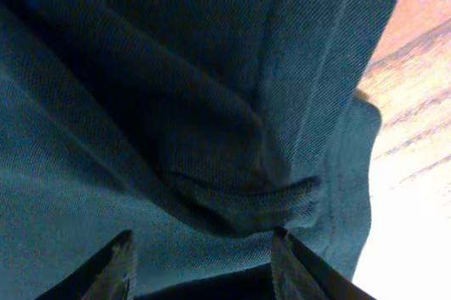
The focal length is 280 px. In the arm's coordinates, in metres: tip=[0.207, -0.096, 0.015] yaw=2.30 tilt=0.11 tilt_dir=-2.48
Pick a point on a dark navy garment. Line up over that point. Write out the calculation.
Dark navy garment: at (160, 118)
Where the gripper would land: (201, 223)
Gap right in the image ~ -0.016 m
Gap up in the image ~ 0.042 m
Image right, in the arm's axes = (cos(yaw), sin(yaw)) = (cos(2.30), sin(2.30)) = (-0.666, 0.746)
Image up, in the arm's axes = (-sin(yaw), cos(yaw)) = (-0.746, -0.666)
Move = gap right * image right + gap up * image up = -0.016 * (-0.666, 0.746) + 0.042 * (-0.746, -0.666) = (-0.021, -0.040) m
Goal = tip + move = (0.207, -0.096) + (-0.021, -0.040) = (0.186, -0.136) m
Distance to move = sqrt((-0.021)**2 + (-0.040)**2) = 0.045 m
Lined up to begin with (within 0.02 m)? 0.045 >= 0.02, so no
